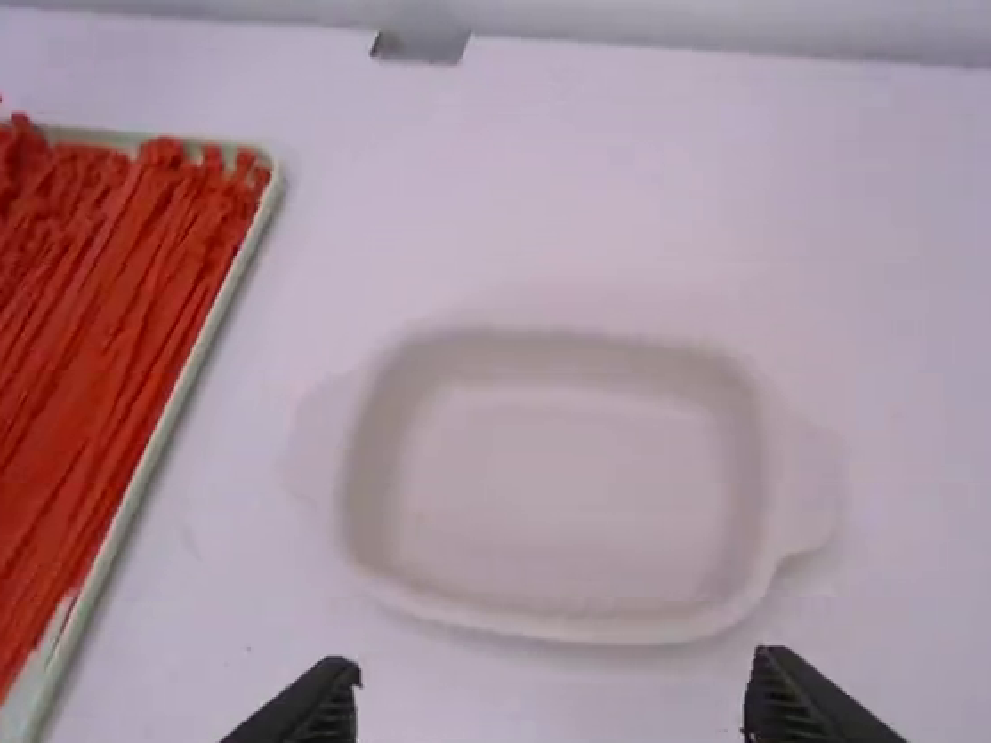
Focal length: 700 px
Quick one: lateral offset from the jaws to the shallow white plastic dish at (568, 487)?
Answer: Right: 0.6 centimeters.
How far is it, along the gripper's heading, from the fingertips to the shallow white plastic dish at (568, 487)?
Answer: 22.0 centimeters.
